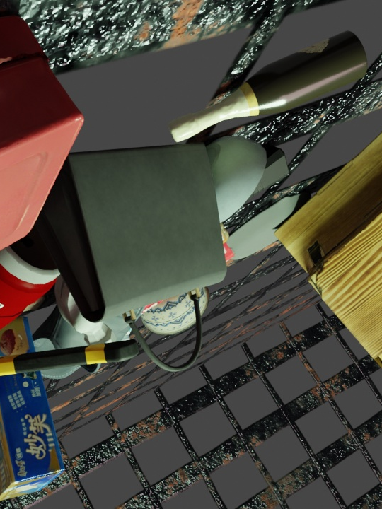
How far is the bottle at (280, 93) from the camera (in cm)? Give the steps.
Edge pixels: (171, 135), (365, 51)
True size ~ 19.5 cm
Size in pixels = sqrt((365 - 171)**2 + (135 - 51)**2) = 211 px
Focal length ~ 650 px
Depth = focal length * true size / size in pixels = 650 * 19.5 / 211 = 60.1 cm
